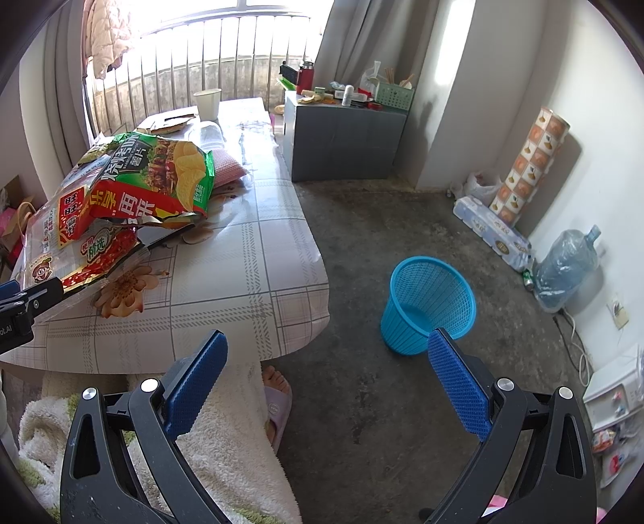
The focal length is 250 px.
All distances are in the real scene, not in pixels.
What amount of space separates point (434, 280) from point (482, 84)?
3.576 feet

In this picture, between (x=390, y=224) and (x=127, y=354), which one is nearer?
(x=127, y=354)

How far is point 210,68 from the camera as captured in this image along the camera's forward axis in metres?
1.48

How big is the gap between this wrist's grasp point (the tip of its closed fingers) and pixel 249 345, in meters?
0.11

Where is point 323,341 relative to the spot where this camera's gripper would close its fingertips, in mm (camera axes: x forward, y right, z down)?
(580, -12, 180)

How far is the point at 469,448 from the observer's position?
51.2cm

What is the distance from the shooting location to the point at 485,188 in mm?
1182

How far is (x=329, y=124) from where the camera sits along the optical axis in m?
1.01

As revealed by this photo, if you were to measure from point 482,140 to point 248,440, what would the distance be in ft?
5.32

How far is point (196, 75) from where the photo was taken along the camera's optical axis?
1.49 m

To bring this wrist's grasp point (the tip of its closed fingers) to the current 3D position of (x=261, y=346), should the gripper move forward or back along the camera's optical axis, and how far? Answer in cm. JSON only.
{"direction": "forward", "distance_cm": 8.6}

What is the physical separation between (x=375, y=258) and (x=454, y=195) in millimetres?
815

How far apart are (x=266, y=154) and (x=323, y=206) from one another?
28.31 inches

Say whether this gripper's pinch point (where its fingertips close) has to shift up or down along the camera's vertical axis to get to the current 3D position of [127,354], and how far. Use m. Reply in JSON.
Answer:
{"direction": "down", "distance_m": 0.046}

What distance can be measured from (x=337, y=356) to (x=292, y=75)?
178.0 centimetres

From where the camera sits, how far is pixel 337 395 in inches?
24.09

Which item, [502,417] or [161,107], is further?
[161,107]

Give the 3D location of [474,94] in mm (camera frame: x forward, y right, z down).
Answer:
(874, 751, -878)

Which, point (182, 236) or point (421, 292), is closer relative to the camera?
point (182, 236)

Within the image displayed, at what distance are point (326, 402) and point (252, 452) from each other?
0.46 metres

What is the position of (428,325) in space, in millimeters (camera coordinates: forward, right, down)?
(752, 330, 189)

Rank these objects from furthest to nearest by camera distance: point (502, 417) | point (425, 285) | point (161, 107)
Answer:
point (161, 107) → point (425, 285) → point (502, 417)

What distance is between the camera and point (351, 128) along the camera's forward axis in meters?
1.05

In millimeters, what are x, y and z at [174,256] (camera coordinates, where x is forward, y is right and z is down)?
(237, -167, -12)

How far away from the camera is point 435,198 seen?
51.84 inches

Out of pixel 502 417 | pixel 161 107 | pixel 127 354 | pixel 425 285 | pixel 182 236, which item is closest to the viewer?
pixel 502 417

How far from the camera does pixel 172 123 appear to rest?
478 mm
